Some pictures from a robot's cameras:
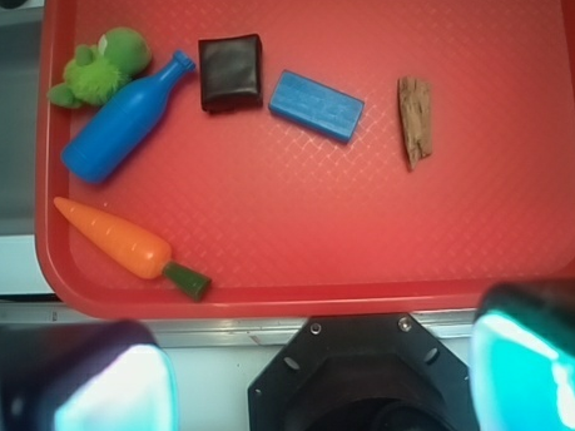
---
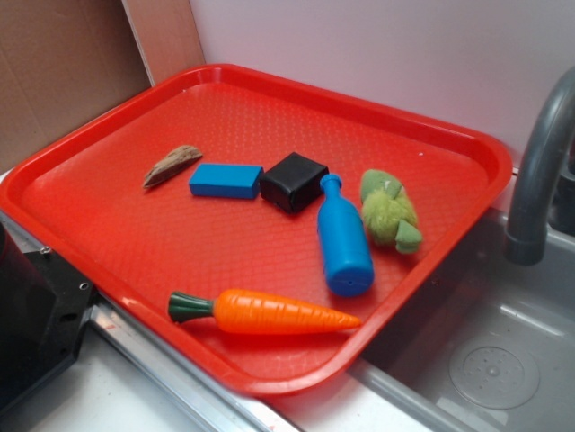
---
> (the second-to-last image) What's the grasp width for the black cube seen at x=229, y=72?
0.041 meters
